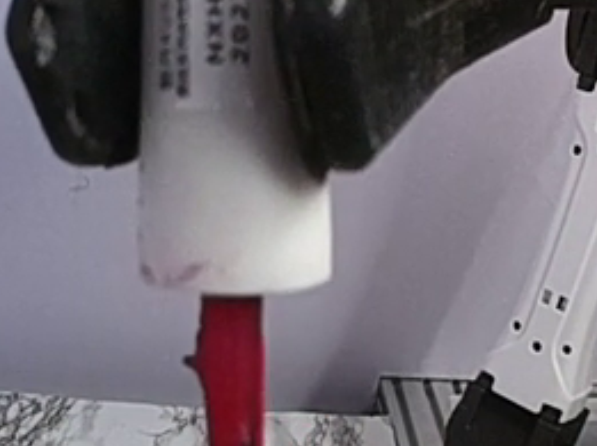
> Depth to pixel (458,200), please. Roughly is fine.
~65 cm
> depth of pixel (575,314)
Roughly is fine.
~42 cm
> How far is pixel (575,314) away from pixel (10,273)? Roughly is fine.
~47 cm
